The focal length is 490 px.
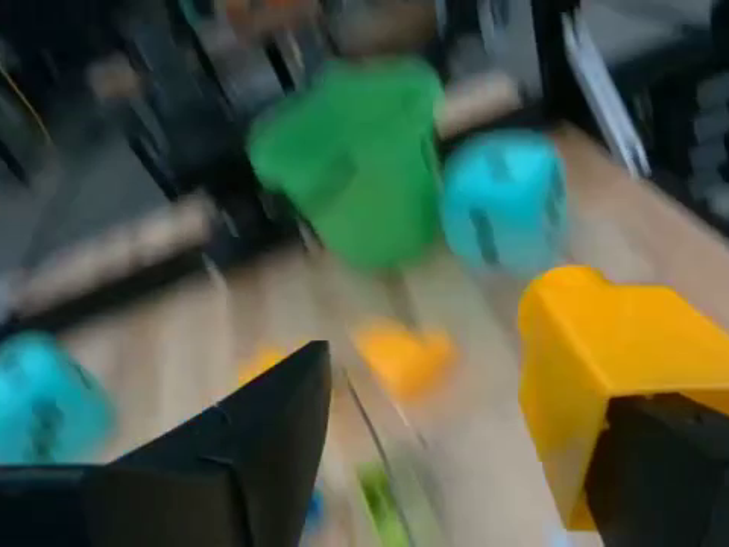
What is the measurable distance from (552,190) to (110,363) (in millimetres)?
453

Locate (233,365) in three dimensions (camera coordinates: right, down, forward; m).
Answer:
(-0.116, 0.082, 0.444)

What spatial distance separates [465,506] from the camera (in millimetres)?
283

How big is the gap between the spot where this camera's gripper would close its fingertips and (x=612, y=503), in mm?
43

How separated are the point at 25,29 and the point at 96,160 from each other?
1.129 meters

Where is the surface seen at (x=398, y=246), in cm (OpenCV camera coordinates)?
(3.1, -2.3, 43.4)

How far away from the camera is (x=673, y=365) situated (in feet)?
0.257

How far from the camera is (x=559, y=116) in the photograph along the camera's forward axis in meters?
0.522

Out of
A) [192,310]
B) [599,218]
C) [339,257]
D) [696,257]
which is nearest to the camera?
[696,257]

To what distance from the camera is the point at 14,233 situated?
3405 mm

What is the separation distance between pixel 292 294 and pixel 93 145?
14.984 feet

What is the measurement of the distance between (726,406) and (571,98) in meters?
0.502

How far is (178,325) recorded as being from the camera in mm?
516

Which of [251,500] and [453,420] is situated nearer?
[251,500]

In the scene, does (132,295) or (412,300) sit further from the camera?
(132,295)

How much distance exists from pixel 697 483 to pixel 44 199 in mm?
4346

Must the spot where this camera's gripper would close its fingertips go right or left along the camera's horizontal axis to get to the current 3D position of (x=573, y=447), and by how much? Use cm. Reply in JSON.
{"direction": "right", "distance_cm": 2.1}

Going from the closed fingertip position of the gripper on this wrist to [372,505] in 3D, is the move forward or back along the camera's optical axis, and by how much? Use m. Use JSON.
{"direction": "forward", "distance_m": 0.173}

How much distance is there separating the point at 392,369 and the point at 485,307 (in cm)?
10.1

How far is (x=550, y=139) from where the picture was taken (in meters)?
0.526

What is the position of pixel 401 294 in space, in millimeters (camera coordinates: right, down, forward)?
(34, 18, 434)

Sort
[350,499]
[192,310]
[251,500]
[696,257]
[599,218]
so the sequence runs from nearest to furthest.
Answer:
1. [251,500]
2. [350,499]
3. [696,257]
4. [599,218]
5. [192,310]

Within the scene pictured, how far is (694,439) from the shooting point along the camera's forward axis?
0.194 feet

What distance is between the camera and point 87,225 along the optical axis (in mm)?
3093

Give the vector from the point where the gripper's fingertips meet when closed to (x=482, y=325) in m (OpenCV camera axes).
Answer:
(0.074, 0.021, 0.268)

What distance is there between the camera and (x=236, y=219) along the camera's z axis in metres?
0.521

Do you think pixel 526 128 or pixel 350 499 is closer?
pixel 350 499
